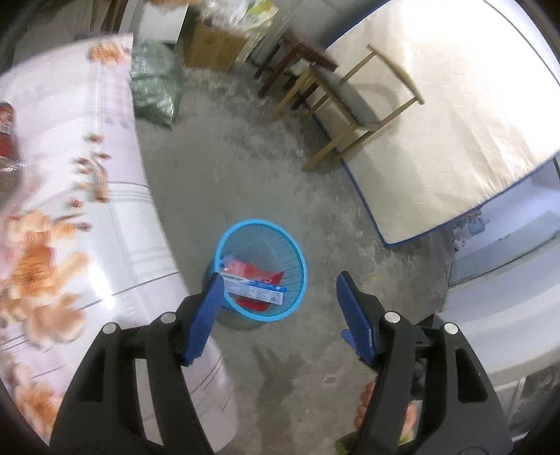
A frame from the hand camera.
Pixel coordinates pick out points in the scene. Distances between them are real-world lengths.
Question: Point <270, 113> and point <327, 296>: distance?
Answer: That's roughly 103.0 cm.

Question: Which sits further from the lens, point <328, 132> or point <369, 103>?
Answer: Point <328, 132>, by depth.

Question: what is distance between point <120, 201> and point <435, 338>
Answer: About 24.0 cm.

Question: What's the 3D distance point <328, 132> to point <369, 103>?
Answer: It comes to 36.0 cm.

Question: Report the depth value at point <231, 172>.
Answer: Its depth is about 84.6 cm.

Question: Depth estimate for point <435, 338>, please.
Answer: 6.2 cm, roughly.

Question: Does point <120, 201> sit beyond the 10 cm mark from the camera?
Answer: Yes

Question: I need to know: is point <327, 296> over 180 cm from the camera?
Answer: No

